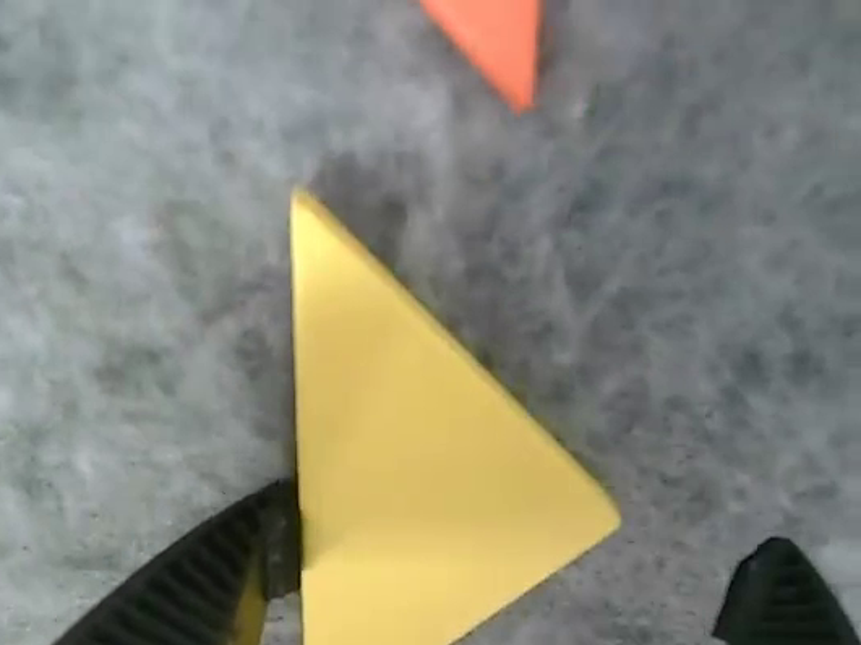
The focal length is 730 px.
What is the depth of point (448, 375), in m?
0.103
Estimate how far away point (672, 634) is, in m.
0.131
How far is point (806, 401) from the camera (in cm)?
11.2
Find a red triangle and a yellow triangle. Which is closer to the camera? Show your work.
Red triangle: at (495, 31), depth ≈ 8.6 cm
Yellow triangle: at (441, 501), depth ≈ 11.1 cm
Compare the depths: 8.6 < 11.1
Closer to the camera: red triangle
